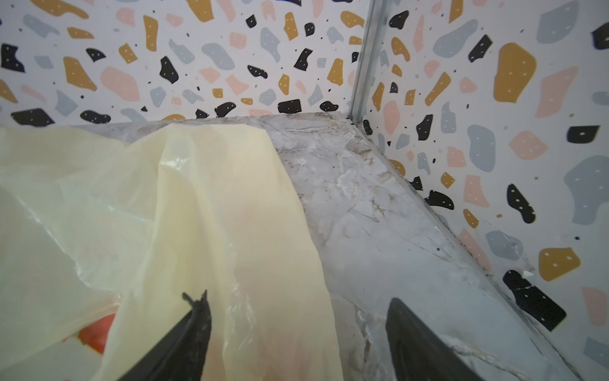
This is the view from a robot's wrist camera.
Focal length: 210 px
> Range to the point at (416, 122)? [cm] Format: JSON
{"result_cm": 38.1}
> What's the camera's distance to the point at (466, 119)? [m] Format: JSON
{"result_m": 0.298}
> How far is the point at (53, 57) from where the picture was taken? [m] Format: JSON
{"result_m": 0.363}
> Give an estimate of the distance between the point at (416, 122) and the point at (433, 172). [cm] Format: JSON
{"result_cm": 9.1}
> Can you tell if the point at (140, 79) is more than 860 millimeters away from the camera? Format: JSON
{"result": false}
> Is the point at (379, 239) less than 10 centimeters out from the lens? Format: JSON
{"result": false}
